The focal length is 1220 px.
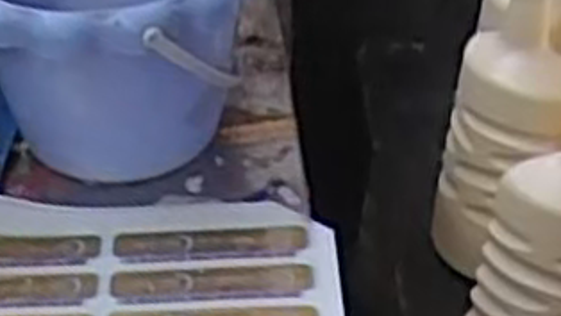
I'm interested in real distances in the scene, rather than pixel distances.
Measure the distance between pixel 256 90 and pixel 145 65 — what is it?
15.7 centimetres

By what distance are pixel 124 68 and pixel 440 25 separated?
31.95 inches

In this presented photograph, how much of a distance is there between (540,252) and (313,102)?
1.953 ft

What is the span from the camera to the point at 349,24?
51.40 inches

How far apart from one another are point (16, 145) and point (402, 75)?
0.743 metres

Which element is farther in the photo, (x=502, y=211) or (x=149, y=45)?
(x=502, y=211)

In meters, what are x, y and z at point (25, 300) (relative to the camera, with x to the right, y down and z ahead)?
(-0.118, 0.066, 0.554)

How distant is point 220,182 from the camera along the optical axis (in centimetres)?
63.0

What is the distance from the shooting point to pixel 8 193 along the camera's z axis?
61.2 cm

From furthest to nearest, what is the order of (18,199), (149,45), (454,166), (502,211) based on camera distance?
(454,166) → (502,211) → (18,199) → (149,45)

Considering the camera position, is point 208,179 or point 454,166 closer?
point 208,179

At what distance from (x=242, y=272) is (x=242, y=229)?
0.105ft

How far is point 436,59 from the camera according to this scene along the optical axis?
1.341 metres

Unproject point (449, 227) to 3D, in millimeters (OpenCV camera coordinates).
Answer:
(132, 55, 983)

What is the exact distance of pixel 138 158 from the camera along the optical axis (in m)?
0.622

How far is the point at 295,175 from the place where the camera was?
2.095ft

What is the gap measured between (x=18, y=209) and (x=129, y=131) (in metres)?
0.069

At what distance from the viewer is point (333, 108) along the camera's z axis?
53.23 inches

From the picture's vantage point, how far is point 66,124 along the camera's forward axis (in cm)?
61.2

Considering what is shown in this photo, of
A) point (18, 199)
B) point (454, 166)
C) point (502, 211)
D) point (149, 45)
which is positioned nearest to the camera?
point (149, 45)

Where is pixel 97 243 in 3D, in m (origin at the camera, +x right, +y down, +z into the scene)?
(-0.090, 0.042, 0.592)

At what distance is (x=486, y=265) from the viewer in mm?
815
